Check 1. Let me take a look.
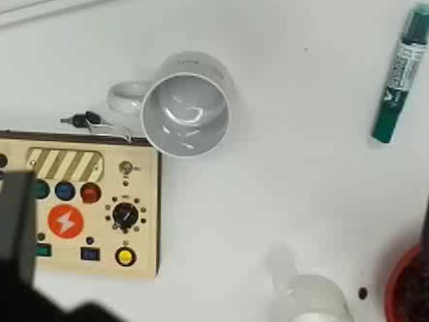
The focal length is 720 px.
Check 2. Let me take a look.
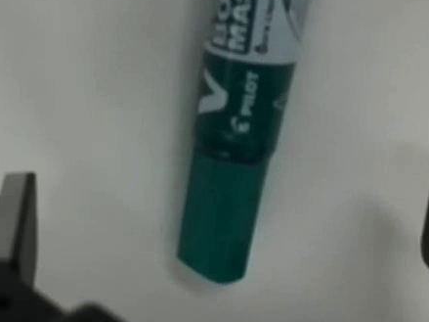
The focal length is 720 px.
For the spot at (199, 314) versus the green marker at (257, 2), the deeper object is the spot at (199, 314).
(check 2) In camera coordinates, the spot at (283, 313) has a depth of 20 centimeters.
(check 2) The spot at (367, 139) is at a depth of 19 centimeters.
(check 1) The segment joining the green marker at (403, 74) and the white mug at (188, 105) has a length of 20 centimeters.
